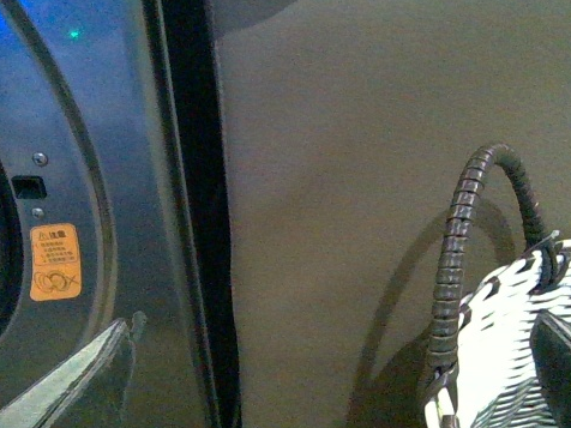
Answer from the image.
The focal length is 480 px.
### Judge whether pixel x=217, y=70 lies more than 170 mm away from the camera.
Yep.

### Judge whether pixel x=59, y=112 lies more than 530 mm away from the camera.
Nope.

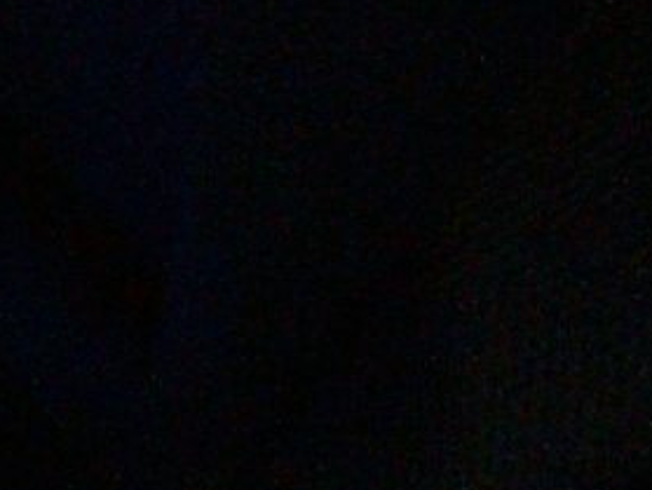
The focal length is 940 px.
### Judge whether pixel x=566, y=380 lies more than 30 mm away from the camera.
Yep.

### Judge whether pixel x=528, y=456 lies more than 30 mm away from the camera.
Yep.

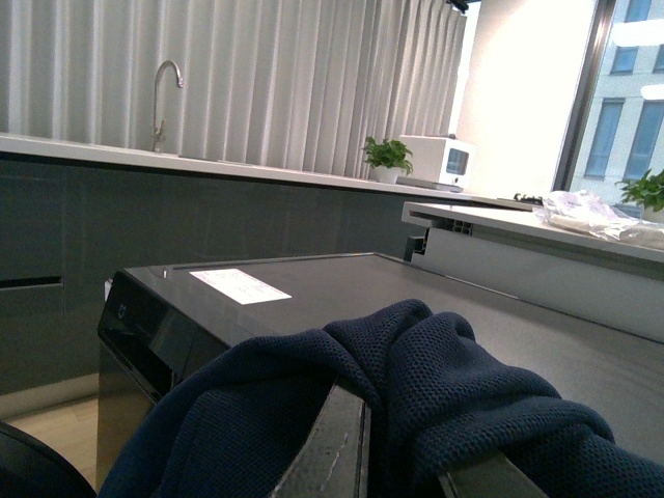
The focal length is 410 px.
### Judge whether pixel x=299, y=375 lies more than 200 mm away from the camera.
Nope.

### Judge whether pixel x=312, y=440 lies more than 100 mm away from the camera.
Nope.

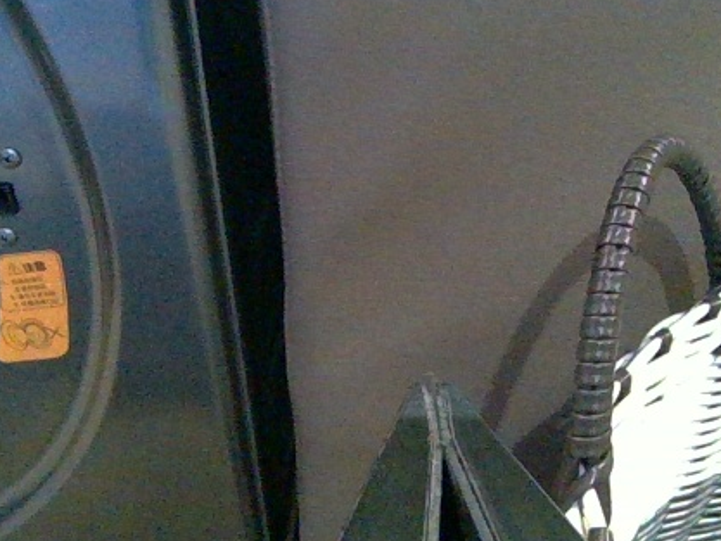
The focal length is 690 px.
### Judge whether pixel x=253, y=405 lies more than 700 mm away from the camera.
Nope.

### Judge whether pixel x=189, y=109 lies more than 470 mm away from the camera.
Nope.

